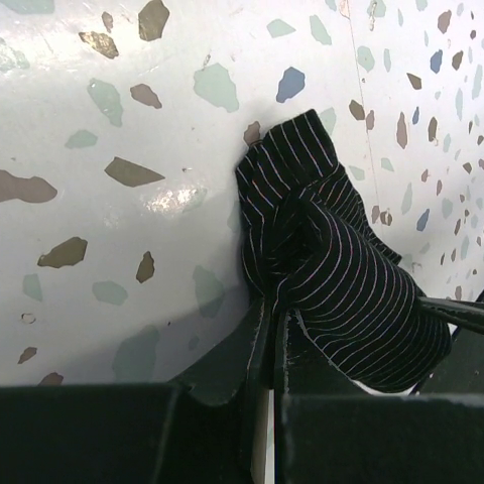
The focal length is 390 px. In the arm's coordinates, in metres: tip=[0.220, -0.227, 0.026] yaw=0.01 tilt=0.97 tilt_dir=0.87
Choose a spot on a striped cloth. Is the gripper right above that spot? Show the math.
Striped cloth: at (315, 257)
Where the gripper would land: (242, 297)
Error right in the image ≈ 0.005 m
Error up in the image ≈ 0.022 m
Image right, in the arm's axes = (cos(yaw), sin(yaw)) = (cos(0.01), sin(0.01)) = (1.000, 0.010)
Image up, in the arm's axes = (-sin(yaw), cos(yaw)) = (-0.010, 1.000)
Move = error right × image right + error up × image up = 0.005 × (1.000, 0.010) + 0.022 × (-0.010, 1.000) = (0.005, 0.022) m
Goal = tip + move = (0.220, -0.227) + (0.005, 0.022) = (0.225, -0.205) m
Distance to move = √(0.005² + 0.022²) = 0.023 m
Lined up (within 0.02 m)? 0.023 ≥ 0.02, so no
